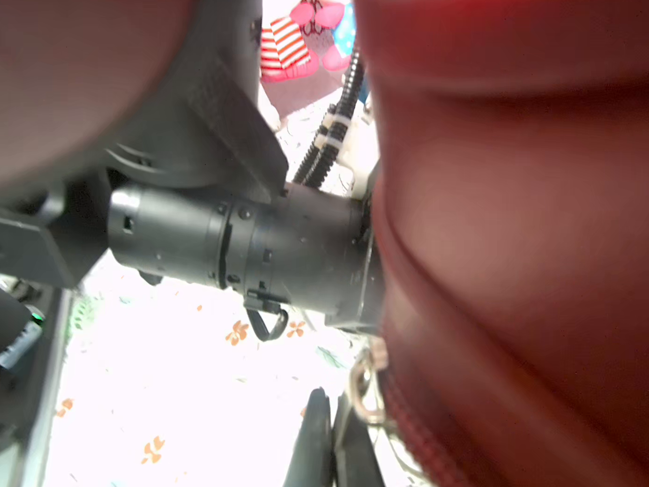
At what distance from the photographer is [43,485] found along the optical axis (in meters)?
0.201

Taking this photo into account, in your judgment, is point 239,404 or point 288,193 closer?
point 288,193

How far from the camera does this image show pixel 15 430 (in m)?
0.229

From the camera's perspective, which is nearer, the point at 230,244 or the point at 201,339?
the point at 230,244

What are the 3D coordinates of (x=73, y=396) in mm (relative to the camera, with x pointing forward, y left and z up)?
(244, 188, -107)

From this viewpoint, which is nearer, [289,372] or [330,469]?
[330,469]

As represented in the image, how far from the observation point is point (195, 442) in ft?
0.628

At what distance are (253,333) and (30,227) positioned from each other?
0.481 ft

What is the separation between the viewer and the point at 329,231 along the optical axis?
13.7cm

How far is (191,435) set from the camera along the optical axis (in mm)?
195

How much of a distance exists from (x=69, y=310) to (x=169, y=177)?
0.294 metres

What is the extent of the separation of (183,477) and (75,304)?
23.4 centimetres

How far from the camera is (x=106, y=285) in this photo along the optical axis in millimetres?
333

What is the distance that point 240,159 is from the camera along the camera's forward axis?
0.339ft

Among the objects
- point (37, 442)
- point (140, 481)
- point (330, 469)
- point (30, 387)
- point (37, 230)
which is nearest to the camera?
point (330, 469)

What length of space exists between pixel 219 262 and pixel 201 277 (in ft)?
0.043

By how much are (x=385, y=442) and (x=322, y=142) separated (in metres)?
0.151

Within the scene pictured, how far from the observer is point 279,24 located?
0.490 metres

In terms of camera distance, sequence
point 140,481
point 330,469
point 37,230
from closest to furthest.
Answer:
point 330,469, point 37,230, point 140,481

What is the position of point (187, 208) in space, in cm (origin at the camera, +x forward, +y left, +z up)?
(13.2, 5.7, 1.4)

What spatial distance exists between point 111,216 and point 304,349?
0.444 feet

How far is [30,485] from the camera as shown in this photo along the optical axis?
20.2cm

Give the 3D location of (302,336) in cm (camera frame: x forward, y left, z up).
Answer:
(22.1, 1.5, -6.0)
